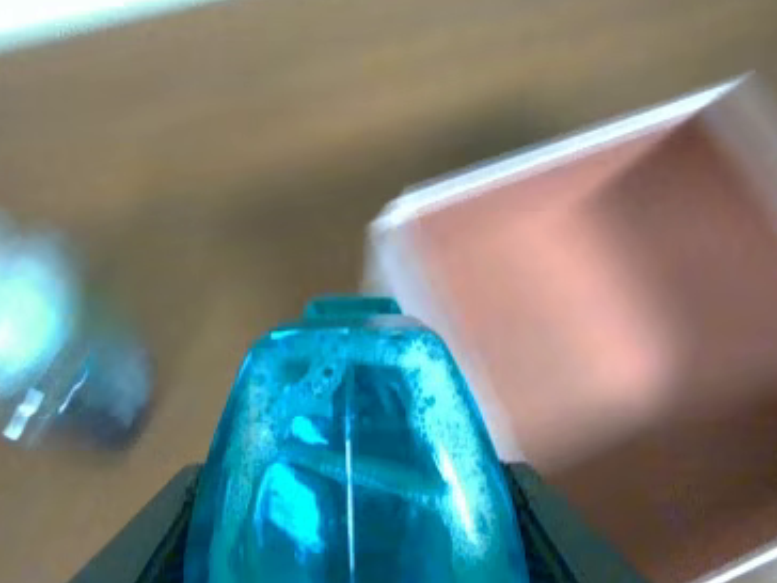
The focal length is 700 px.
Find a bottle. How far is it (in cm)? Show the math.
Position in the image: (355, 532)
Endpoints: (204, 468), (501, 466)
Size in the image = √((501 − 204)² + (468 − 466)²) = 297 px
Actual size ≈ 3.2 cm
Distance from the camera = focal length × actual size / size in the image = 700 × 3.2 / 297 = 7.5 cm
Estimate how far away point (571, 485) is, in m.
0.363
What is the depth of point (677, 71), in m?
0.481
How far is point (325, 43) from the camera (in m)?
0.476
